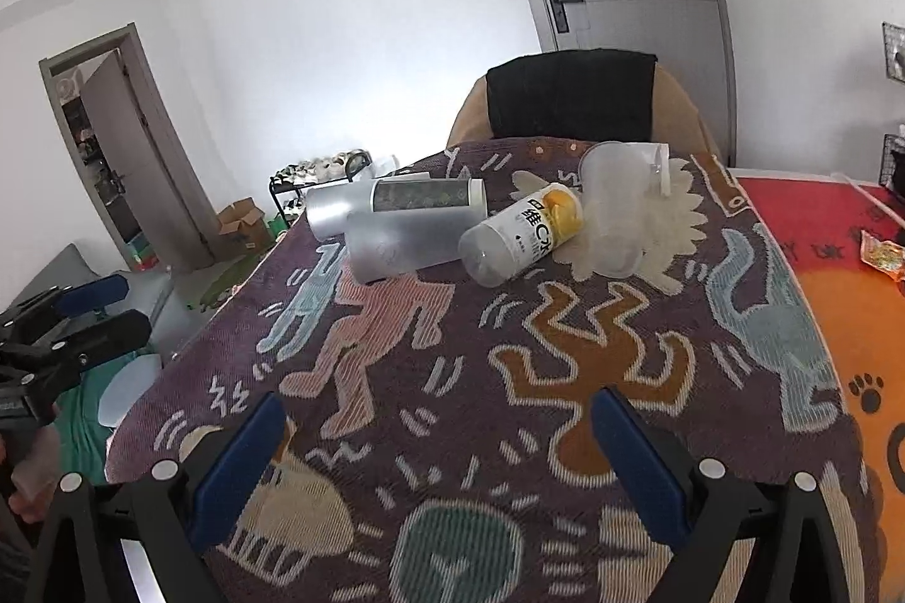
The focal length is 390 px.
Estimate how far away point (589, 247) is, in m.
0.372
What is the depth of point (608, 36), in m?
1.295
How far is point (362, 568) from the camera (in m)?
0.190
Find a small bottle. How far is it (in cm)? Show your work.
Pixel: (511, 240)
Endpoints: (507, 208), (537, 259)
Span in pixels = √((537 − 507)² + (259 − 208)²) = 59 px
Physical span ≈ 5.7 cm
Depth = focal length × physical span ÷ span in pixels = 390 × 5.7 ÷ 59 = 37.7 cm
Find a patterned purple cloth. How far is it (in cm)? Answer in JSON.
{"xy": [441, 510], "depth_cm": 21.4}
